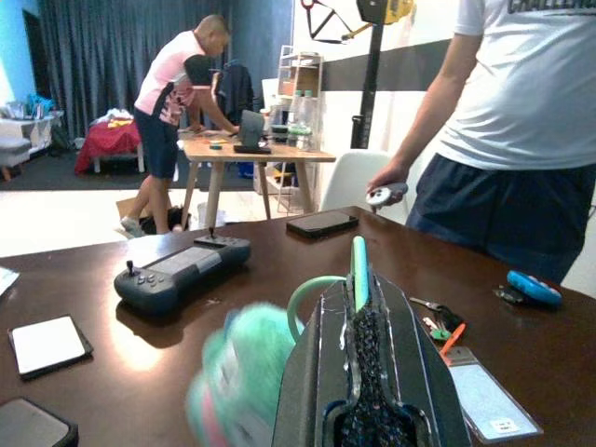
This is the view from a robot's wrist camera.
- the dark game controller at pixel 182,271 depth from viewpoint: 51.2 cm.
